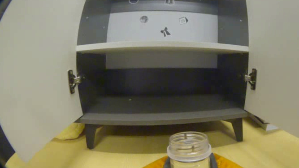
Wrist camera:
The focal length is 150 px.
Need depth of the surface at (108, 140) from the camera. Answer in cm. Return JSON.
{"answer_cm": 46.8}

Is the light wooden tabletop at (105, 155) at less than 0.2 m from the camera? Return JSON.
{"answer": false}

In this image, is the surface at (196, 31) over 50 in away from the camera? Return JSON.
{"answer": false}

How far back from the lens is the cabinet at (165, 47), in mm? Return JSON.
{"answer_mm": 334}

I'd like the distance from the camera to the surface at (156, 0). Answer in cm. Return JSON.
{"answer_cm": 56.8}

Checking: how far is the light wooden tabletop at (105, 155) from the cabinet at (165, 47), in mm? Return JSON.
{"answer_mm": 395}

